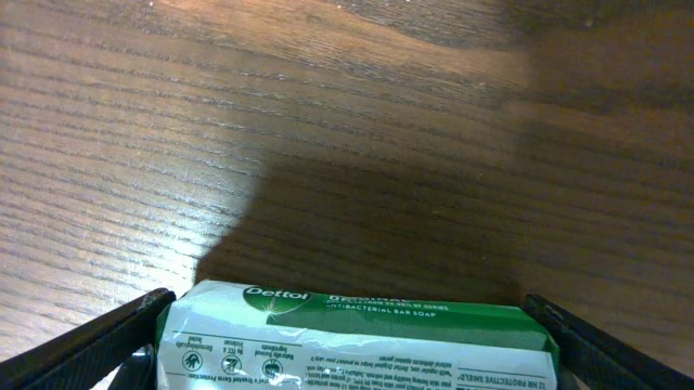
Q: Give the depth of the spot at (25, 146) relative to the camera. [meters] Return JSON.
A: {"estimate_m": 0.105}
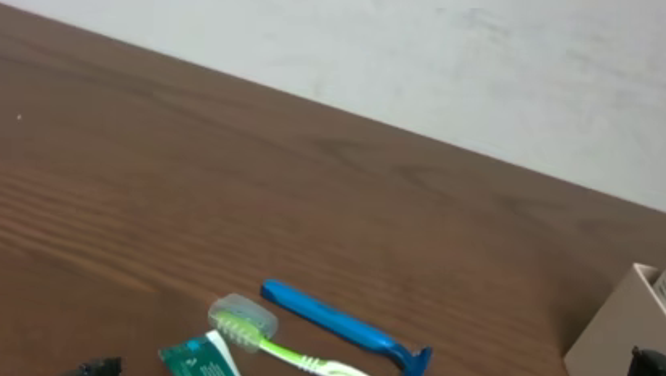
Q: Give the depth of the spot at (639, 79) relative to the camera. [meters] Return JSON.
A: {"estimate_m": 0.553}
